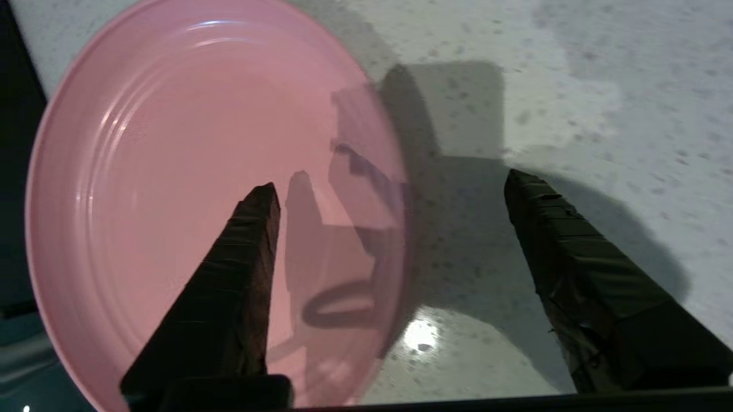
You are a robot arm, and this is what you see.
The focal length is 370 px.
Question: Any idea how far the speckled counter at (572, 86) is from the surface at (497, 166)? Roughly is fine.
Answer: Approx. 4 centimeters.

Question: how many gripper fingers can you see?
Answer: Two

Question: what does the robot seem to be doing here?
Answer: Probably reaching to grip a plate's rim

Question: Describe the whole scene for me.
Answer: Two black, tape-wrapped gripper fingers are open above a round pink plate on a pale speckled surface. The plate looks empty, and the gripper casts shadows over it and the surface. There are dark areas along the left edge and a bright reflection near the bottom.

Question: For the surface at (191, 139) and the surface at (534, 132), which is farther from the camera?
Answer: The surface at (191, 139).

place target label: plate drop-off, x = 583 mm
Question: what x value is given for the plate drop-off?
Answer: The plate drop-off x value is 583 mm.

